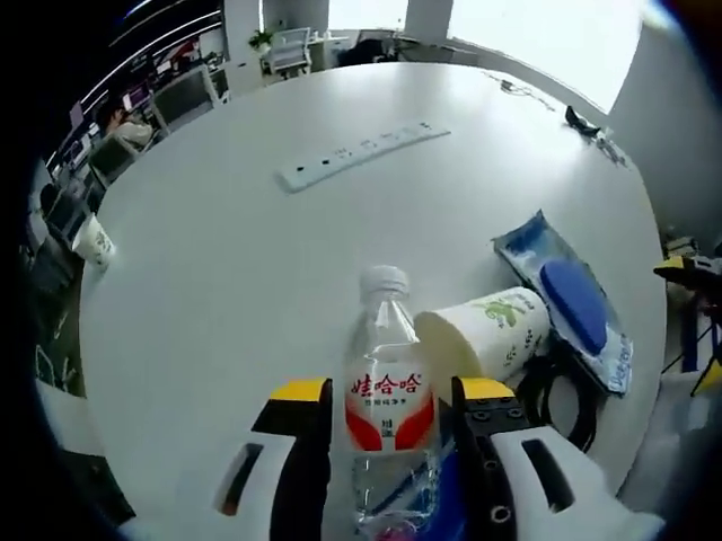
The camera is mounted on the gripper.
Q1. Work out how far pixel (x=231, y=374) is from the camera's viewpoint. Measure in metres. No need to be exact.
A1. Maybe 0.15m.

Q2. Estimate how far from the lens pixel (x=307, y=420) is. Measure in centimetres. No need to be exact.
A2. Looks like 7cm.

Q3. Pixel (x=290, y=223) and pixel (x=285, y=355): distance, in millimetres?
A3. Roughly 128mm.

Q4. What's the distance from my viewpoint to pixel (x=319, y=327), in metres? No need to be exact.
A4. Roughly 0.17m.

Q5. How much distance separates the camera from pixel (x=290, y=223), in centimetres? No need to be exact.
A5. Maybe 22cm.

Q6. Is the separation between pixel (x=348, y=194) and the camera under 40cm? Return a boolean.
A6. True

